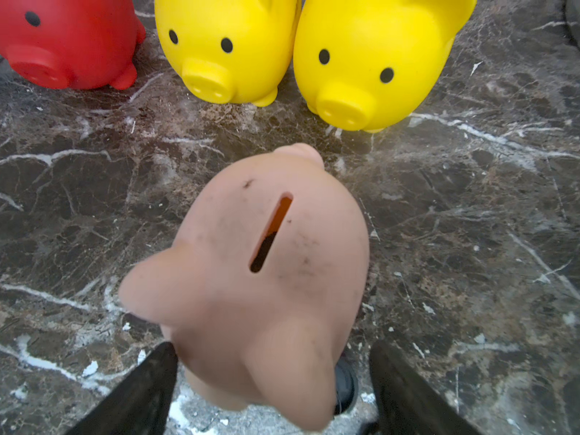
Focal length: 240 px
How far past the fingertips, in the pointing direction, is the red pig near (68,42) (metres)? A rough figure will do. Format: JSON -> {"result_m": 0.14}
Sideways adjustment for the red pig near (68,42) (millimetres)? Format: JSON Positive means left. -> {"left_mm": 149}
